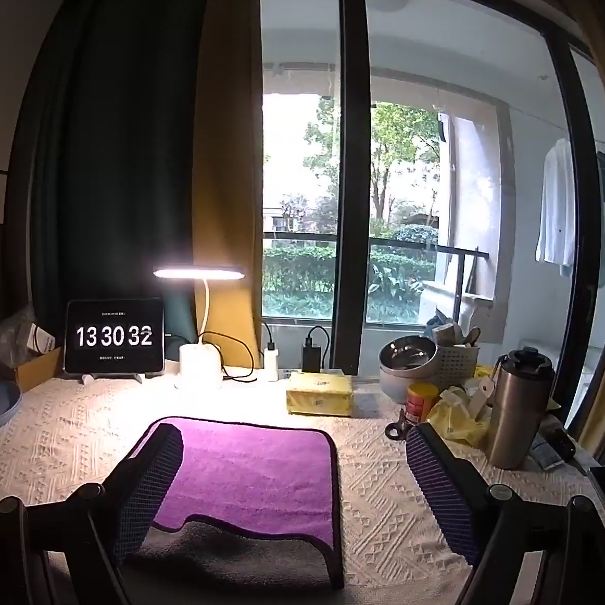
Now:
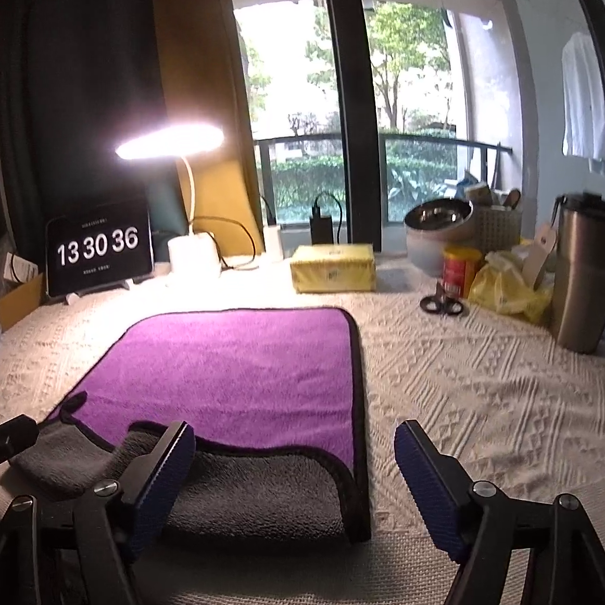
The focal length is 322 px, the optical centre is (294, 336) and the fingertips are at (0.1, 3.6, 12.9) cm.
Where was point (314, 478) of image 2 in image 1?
[310, 553]
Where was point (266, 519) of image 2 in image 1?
[284, 575]
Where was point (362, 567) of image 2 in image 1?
[339, 603]
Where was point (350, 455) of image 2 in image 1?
[331, 540]
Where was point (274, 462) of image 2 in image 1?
[283, 543]
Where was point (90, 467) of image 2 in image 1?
[164, 543]
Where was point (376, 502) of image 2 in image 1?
[347, 568]
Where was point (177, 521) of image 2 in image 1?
[230, 577]
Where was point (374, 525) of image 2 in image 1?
[345, 581]
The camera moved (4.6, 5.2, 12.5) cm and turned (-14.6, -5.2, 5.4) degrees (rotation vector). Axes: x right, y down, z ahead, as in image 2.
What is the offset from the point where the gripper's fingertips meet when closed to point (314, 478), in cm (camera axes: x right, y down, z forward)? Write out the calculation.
Same point in image 1: (310, 553)
Lens distortion: too large to triangulate
Estimated depth ≈ 17.8 cm
Right of the camera ≈ 1.2 cm
Down from the camera ≈ 8.5 cm
Offset = (right, down, depth) − fingertips = (1.2, 8.5, 17.8) − (0.1, 3.6, 12.9) = (1.1, 4.9, 4.9) cm
Between the fingers? no
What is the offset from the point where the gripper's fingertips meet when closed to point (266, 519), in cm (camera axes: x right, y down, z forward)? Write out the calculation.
Same point in image 1: (284, 575)
Lens distortion: too large to triangulate
Estimated depth ≈ 14.7 cm
Right of the camera ≈ -1.5 cm
Down from the camera ≈ 9.5 cm
Offset = (right, down, depth) − fingertips = (-1.5, 9.5, 14.7) − (0.1, 3.6, 12.9) = (-1.6, 5.9, 1.8) cm
Between the fingers? no
